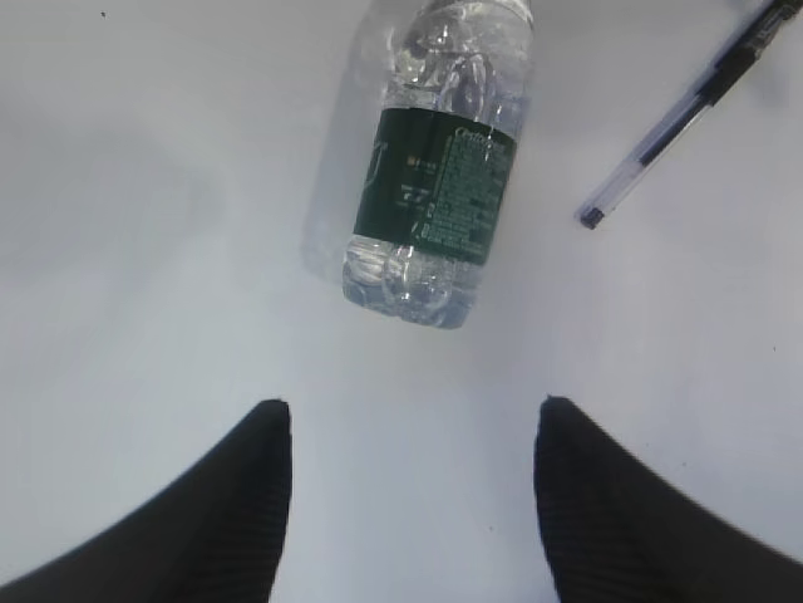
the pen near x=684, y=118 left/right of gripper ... Right
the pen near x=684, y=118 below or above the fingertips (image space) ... Above
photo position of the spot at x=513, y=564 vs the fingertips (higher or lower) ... Lower
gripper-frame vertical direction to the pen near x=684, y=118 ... Up
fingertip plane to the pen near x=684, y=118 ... 21.0 cm
